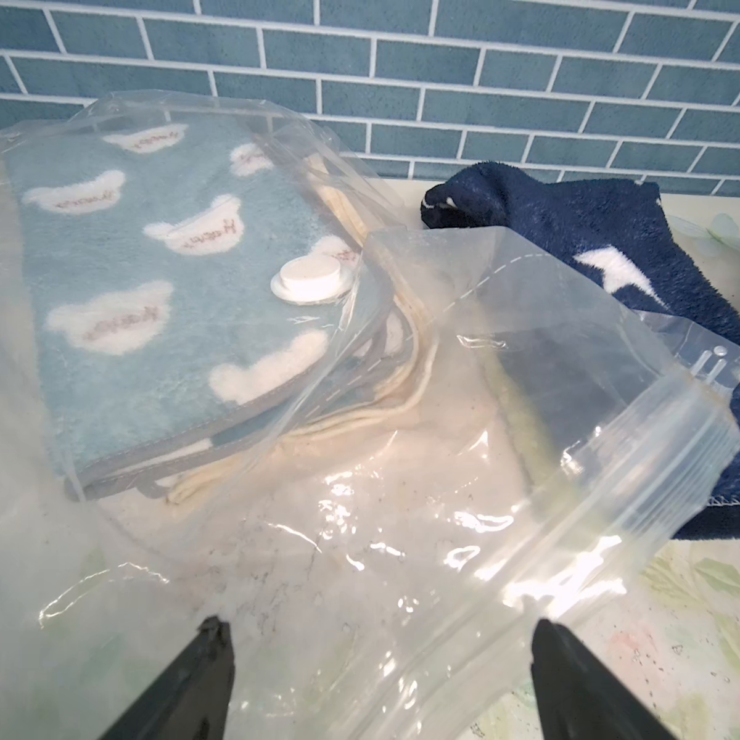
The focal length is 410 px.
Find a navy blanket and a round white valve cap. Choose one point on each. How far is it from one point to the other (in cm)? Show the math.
Navy blanket: pixel (597, 222), depth ≈ 39.6 cm
Round white valve cap: pixel (314, 279), depth ≈ 28.3 cm
Difference in the image plane ≈ 26.6 cm
Depth difference = 39.6 - 28.3 = 11.3 cm
Distance = sqrt(difference in the image plane^2 + depth difference^2) = sqrt(26.6^2 + 11.3^2) = 28.9 cm
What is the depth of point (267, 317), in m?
0.272
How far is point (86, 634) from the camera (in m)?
0.251
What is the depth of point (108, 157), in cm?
35.7
